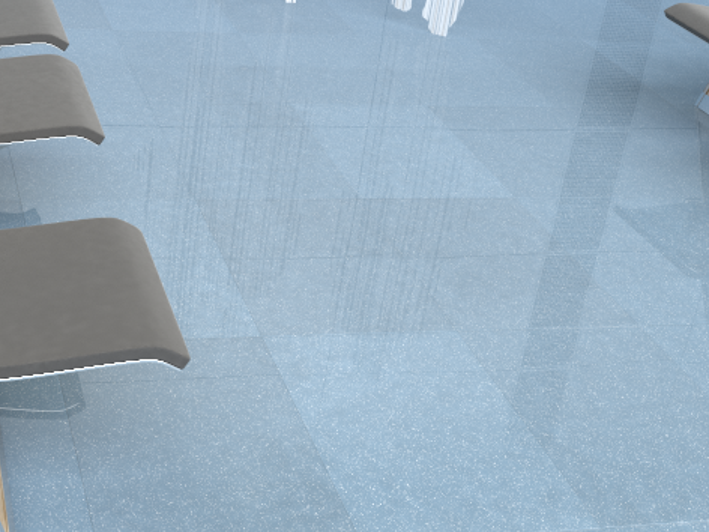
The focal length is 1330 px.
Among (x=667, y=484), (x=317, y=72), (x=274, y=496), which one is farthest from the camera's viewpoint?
(x=317, y=72)

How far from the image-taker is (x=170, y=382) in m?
2.89

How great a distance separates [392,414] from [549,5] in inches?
140

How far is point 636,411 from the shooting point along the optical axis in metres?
3.09

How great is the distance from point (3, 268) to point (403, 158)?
198 centimetres

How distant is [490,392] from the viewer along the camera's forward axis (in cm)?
306

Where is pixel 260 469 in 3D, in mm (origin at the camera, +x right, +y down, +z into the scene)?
(-188, 405, 2664)

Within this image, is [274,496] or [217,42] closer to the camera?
[274,496]

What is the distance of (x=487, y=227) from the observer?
385 cm

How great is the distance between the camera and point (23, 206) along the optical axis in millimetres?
3526

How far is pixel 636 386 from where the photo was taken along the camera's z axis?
3186mm

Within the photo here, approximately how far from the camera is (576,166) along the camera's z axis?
14.3ft

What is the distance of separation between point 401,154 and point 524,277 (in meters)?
0.81

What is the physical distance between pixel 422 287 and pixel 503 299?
0.21 m

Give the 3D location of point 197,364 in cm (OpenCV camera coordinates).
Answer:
(-35, 22, 297)

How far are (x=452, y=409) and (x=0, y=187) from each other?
4.76 feet

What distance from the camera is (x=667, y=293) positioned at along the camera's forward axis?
3.64 m

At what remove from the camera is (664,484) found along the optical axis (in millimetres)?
2850

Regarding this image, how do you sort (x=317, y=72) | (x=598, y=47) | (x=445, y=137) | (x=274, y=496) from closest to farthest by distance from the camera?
(x=274, y=496) < (x=445, y=137) < (x=317, y=72) < (x=598, y=47)

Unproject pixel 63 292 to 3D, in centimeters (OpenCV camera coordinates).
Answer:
(-52, 5, 237)

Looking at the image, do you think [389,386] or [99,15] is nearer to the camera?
[389,386]

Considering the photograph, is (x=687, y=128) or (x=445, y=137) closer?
(x=445, y=137)

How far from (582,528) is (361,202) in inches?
57.0
